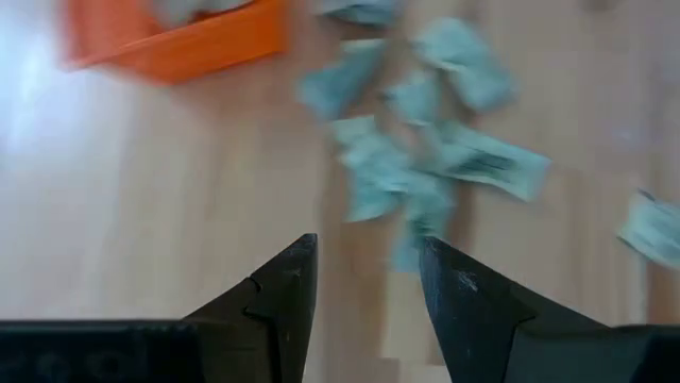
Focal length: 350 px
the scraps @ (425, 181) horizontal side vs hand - Right
